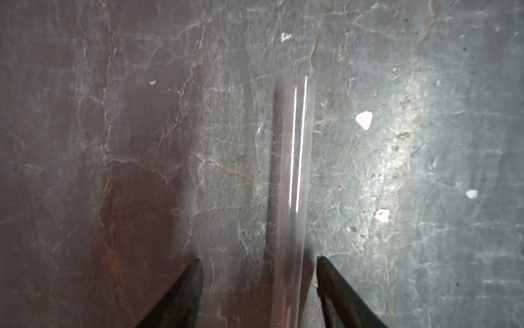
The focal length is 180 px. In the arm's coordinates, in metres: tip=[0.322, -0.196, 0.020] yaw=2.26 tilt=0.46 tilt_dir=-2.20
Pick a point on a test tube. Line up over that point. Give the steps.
Test tube: pixel (299, 88)
Where the gripper would land: (263, 256)
Gap right in the picture: about 0.021 m
Gap up in the picture: about 0.088 m
Picture right, in the arm's axes = (cos(yaw), sin(yaw)) = (cos(2.26), sin(2.26)) = (-0.636, 0.772)
Picture up, in the arm's axes = (-sin(yaw), cos(yaw)) = (-0.772, -0.636)
Move = gap right * picture right + gap up * picture up = 0.021 * (-0.636, 0.772) + 0.088 * (-0.772, -0.636) = (-0.081, -0.040) m
Goal = tip + move = (0.322, -0.196) + (-0.081, -0.040) = (0.241, -0.236) m
Distance to move = sqrt((-0.081)^2 + (-0.040)^2) = 0.090 m
Lined up already (within 0.02 m)? 0.090 >= 0.02, so no
